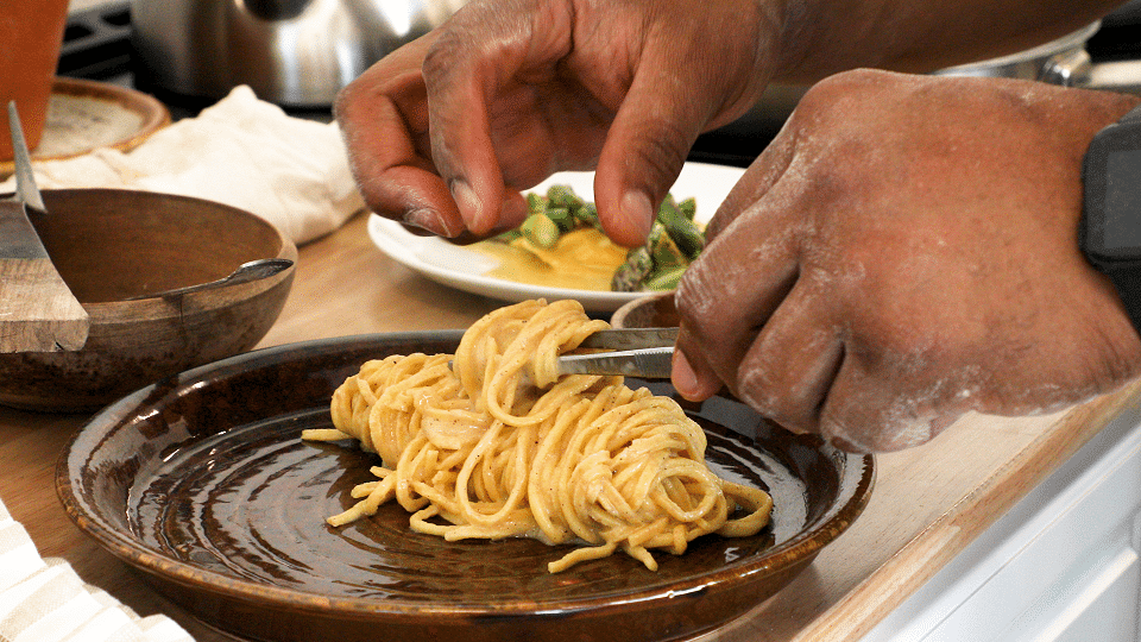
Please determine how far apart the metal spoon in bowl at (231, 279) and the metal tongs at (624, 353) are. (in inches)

roughly 6.4 inches

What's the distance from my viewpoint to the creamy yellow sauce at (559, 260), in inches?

Somewhere near 32.4 inches.

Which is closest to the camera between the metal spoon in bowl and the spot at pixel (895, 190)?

I'd say the spot at pixel (895, 190).

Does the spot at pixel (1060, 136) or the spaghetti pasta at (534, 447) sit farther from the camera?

That's the spaghetti pasta at (534, 447).

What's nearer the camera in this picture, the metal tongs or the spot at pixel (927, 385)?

That would be the spot at pixel (927, 385).

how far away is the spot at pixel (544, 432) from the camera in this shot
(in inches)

I'd estimate 25.0 inches.

